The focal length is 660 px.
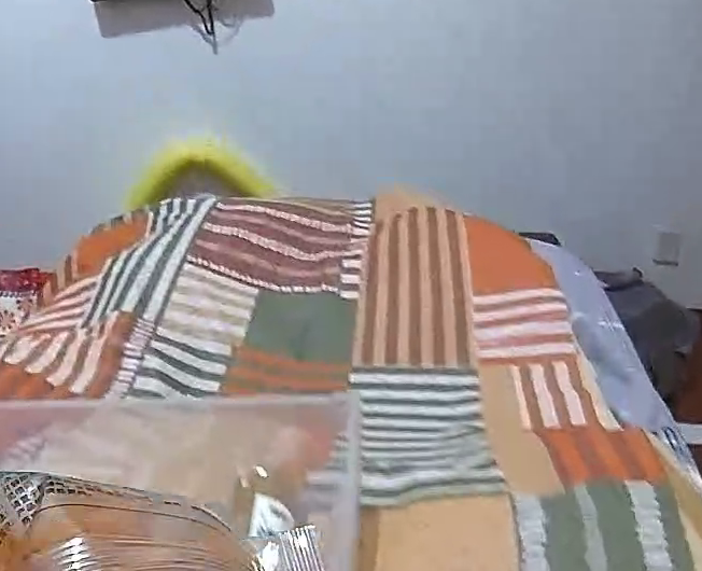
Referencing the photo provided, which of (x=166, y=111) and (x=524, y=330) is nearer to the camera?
(x=524, y=330)

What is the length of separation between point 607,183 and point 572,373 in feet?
4.11

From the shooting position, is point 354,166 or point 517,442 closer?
point 517,442

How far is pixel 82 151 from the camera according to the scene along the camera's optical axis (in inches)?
62.83

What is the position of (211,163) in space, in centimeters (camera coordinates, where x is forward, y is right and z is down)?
(163.6, -33.1, -31.1)

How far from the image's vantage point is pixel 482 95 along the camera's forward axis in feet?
5.27

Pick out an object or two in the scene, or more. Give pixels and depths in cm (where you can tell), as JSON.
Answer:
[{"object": "patchwork bedspread", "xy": [529, 348], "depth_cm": 64.5}, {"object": "clear plastic box", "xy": [154, 434]}]

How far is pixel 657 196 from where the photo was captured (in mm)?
1712

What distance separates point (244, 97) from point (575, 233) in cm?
91.3

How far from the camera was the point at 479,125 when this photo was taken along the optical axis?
163.6 cm

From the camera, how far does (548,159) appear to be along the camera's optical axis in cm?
167.3

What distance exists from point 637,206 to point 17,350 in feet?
5.34

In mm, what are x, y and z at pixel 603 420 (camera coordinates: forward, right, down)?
(528, 217, 97)

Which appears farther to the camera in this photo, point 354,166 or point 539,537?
point 354,166

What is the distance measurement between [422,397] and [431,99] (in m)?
1.16

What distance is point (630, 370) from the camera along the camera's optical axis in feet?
2.18

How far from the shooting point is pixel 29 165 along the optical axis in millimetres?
1592

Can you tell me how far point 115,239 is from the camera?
845mm
